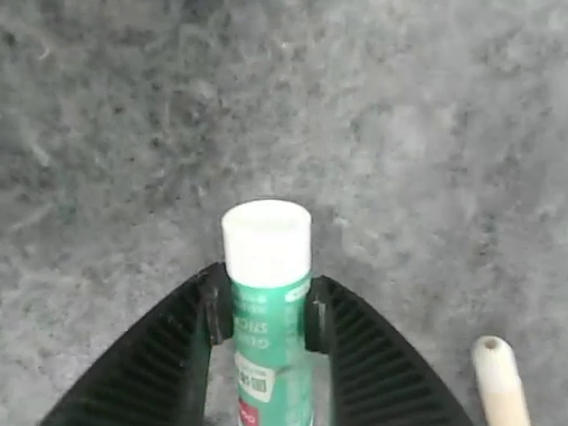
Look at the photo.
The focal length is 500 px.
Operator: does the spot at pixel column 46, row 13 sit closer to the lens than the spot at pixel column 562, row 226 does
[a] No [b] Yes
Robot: b
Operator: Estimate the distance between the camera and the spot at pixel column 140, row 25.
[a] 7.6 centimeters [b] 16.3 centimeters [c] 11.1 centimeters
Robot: c
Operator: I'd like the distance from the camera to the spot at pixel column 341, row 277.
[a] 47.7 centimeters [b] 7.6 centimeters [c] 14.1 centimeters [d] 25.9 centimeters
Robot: c
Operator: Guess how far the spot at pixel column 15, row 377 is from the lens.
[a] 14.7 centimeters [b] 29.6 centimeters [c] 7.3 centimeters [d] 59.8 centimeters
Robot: a
